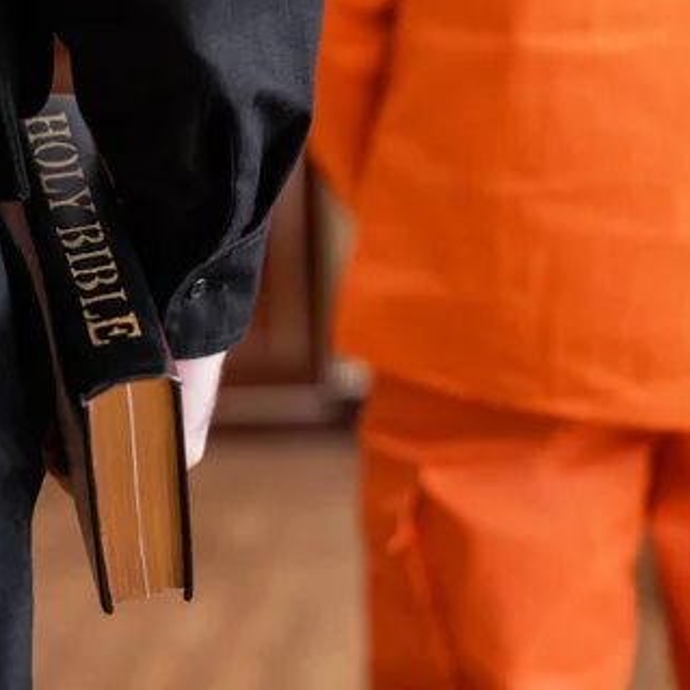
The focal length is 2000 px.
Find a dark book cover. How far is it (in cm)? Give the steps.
Location: (94, 303)
Edge pixels: (55, 96), (111, 611)
Span in the image = √((111 − 55)² + (611 − 96)²) = 518 px
True span ≈ 21.9 cm
Distance = focal length × true span ÷ span in the image = 2000 × 21.9 ÷ 518 = 84.6 cm
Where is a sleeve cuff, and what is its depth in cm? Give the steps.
Location: (217, 301)
Edge pixels: (176, 357), (267, 226)
Span in the image = √((267 − 176)² + (357 − 226)²) = 160 px
True span ≈ 7.3 cm
Distance = focal length × true span ÷ span in the image = 2000 × 7.3 ÷ 160 = 91.2 cm
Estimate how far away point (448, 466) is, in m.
1.220
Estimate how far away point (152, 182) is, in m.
0.847
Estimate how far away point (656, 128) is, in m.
1.110
